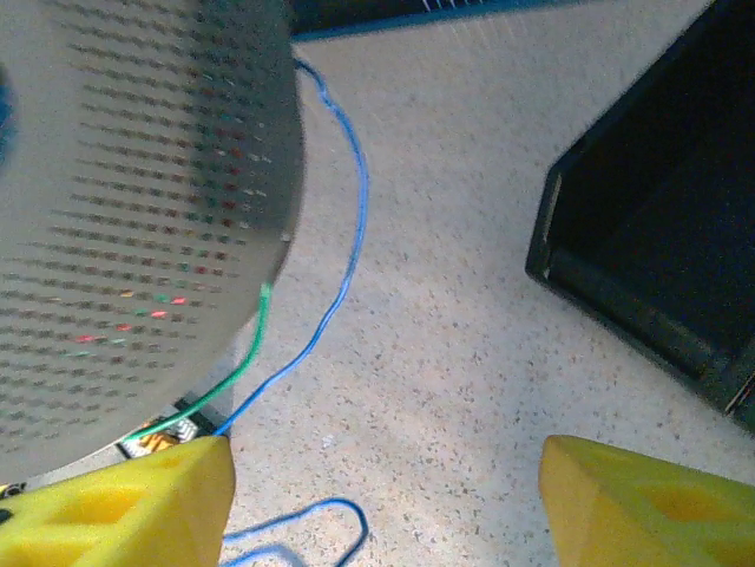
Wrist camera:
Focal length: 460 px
Suppose I mirror this picture across its horizontal axis. Would the grey spool @ x=150, y=174 then appear on the left or right?
Left
If this photo were mirrored left to right, would the part of the black box @ x=643, y=239 end up on the left half?
Yes
